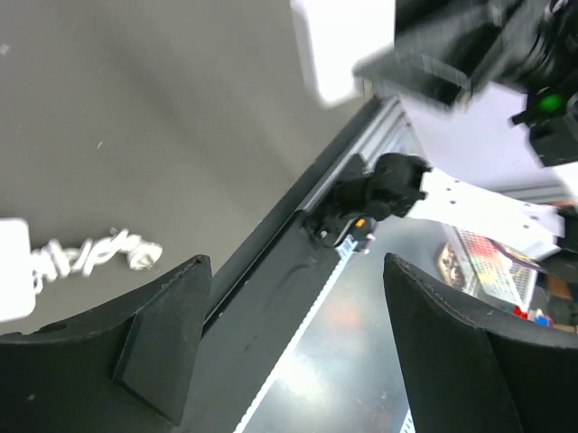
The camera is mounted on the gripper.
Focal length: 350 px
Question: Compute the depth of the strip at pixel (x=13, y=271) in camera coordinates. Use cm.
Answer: 28.3 centimeters

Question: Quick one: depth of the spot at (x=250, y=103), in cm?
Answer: 49.6 centimeters

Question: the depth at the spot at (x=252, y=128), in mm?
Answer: 496 millimeters

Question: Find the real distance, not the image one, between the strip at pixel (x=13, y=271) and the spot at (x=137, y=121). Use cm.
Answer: 19.0 centimeters

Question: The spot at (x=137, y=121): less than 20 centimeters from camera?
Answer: No

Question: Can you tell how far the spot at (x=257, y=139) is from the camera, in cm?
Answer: 50.1 centimeters

